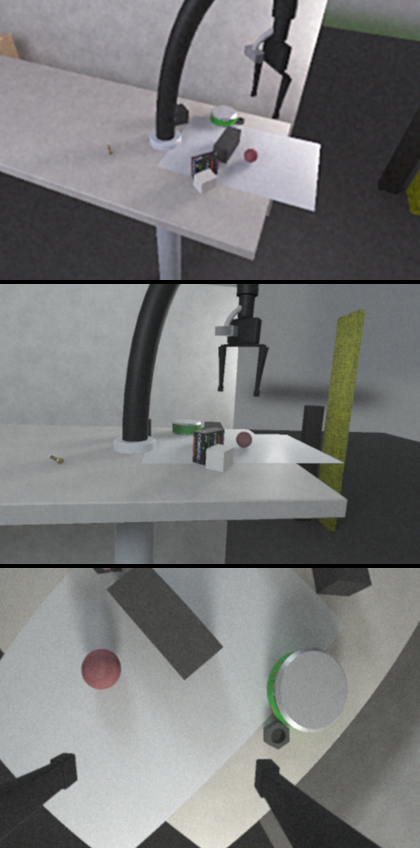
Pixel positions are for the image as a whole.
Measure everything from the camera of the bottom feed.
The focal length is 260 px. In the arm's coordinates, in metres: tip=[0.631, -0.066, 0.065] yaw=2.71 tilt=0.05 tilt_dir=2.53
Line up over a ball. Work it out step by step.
Ball: at (101, 669)
Spot straight below the gripper: (172, 732)
Offset right in the image ≈ -0.063 m
Offset up in the image ≈ 0.063 m
Image right, in the arm's axes = (cos(yaw), sin(yaw)) = (cos(2.71), sin(2.71)) = (-0.908, 0.418)
Image up, in the arm's axes = (-sin(yaw), cos(yaw)) = (-0.418, -0.908)
Move = offset right × image right + offset up × image up = -0.063 × (-0.908, 0.418) + 0.063 × (-0.418, -0.908) = (0.031, -0.084) m
New position = tip + move = (0.631, -0.066) + (0.031, -0.084) = (0.662, -0.150) m
Distance to move = √(0.031² + (-0.084)²) = 0.090 m
Lined up before moving (within 0.02 m)? 0.090 ≥ 0.02, so no
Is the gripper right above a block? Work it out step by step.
Block: at (165, 619)
Spot straight below the gripper: (172, 732)
Offset right in the image ≈ -0.005 m
Offset up in the image ≈ 0.104 m
Image right, in the arm's axes = (cos(yaw), sin(yaw)) = (cos(2.71), sin(2.71)) = (-0.908, 0.418)
Image up, in the arm's axes = (-sin(yaw), cos(yaw)) = (-0.418, -0.908)
Move = offset right × image right + offset up × image up = -0.005 × (-0.908, 0.418) + 0.104 × (-0.418, -0.908) = (-0.039, -0.097) m
New position = tip + move = (0.631, -0.066) + (-0.039, -0.097) = (0.592, -0.163) m
Distance to move = √((-0.039)² + (-0.097)²) = 0.105 m
Lined up (within 0.02 m)? 0.105 ≥ 0.02, so no
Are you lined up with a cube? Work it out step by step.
Cube: at (339, 569)
Spot straight below the gripper: (172, 732)
Offset right in the image ≈ 0.167 m
Offset up in the image ≈ 0.174 m
Image right, in the arm's axes = (cos(yaw), sin(yaw)) = (cos(2.71), sin(2.71)) = (-0.908, 0.418)
Image up, in the arm's axes = (-sin(yaw), cos(yaw)) = (-0.418, -0.908)
Move = offset right × image right + offset up × image up = 0.167 × (-0.908, 0.418) + 0.174 × (-0.418, -0.908) = (-0.224, -0.088) m
New position = tip + move = (0.631, -0.066) + (-0.224, -0.088) = (0.407, -0.154) m
Distance to move = √((-0.224)² + (-0.088)²) = 0.241 m
Lined up (within 0.02 m)? 0.241 ≥ 0.02, so no
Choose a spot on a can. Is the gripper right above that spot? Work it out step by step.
Can: at (307, 689)
Spot straight below the gripper: (172, 732)
Offset right in the image ≈ 0.130 m
Offset up in the image ≈ 0.048 m
Image right, in the arm's axes = (cos(yaw), sin(yaw)) = (cos(2.71), sin(2.71)) = (-0.908, 0.418)
Image up, in the arm's axes = (-sin(yaw), cos(yaw)) = (-0.418, -0.908)
Move = offset right × image right + offset up × image up = 0.130 × (-0.908, 0.418) + 0.048 × (-0.418, -0.908) = (-0.138, 0.011) m
New position = tip + move = (0.631, -0.066) + (-0.138, 0.011) = (0.493, -0.055) m
Distance to move = √((-0.138)² + 0.011²) = 0.138 m
Lined up (within 0.02 m)? 0.138 ≥ 0.02, so no
